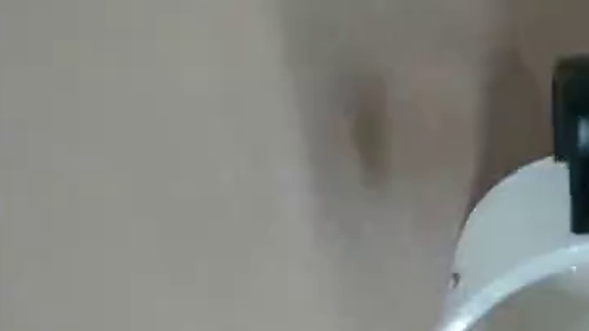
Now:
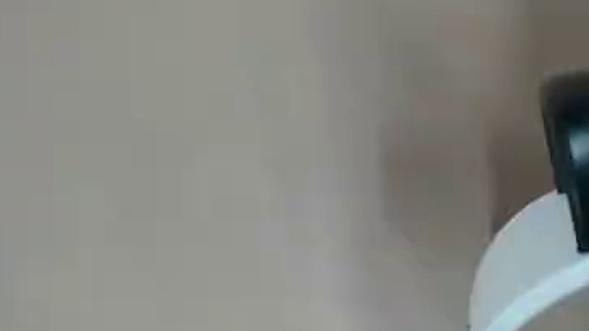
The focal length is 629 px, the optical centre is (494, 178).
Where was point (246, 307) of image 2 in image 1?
[187, 190]
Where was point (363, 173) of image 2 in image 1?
[319, 29]
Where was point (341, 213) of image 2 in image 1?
[294, 78]
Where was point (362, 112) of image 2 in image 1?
out of view
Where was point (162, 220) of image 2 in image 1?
[82, 86]
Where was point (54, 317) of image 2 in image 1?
out of view
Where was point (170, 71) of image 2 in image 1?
out of view
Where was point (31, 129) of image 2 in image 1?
out of view
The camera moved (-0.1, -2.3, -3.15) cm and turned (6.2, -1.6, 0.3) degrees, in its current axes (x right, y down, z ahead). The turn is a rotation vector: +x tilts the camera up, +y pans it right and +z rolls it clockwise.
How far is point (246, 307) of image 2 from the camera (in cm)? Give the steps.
In image 1: (187, 190)
Lens distortion: small
Without the rotation = (187, 190) rotated by (-6.2, 1.6, -0.3) degrees = (206, 259)
Shift in y = 259 - 307 = -48 px
Pixels from centre = 259 - 178 = 81 px
Depth = (focal length * move down - pixels from centre * move ahead) / shift = (629 * (-2.3) - 81 * (-3.15)) / (-48) = (-1446.7 - (-255.15)) / (-48) = -1191.55 / (-48) = 24.8 cm
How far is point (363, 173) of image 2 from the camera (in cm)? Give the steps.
In image 1: (319, 29)
Lens distortion: small
Without the rotation = (319, 29) rotated by (-6.2, 1.6, -0.3) degrees = (340, 101)
Shift in y = 101 - 173 = -72 px
Pixels from centre = 101 - 178 = -77 px
Depth = (focal length * move down - pixels from centre * move ahead) / shift = (629 * (-2.3) - (-77) * (-3.15)) / (-72) = (-1446.7 - 242.55) / (-72) = -1689.25 / (-72) = 23.5 cm
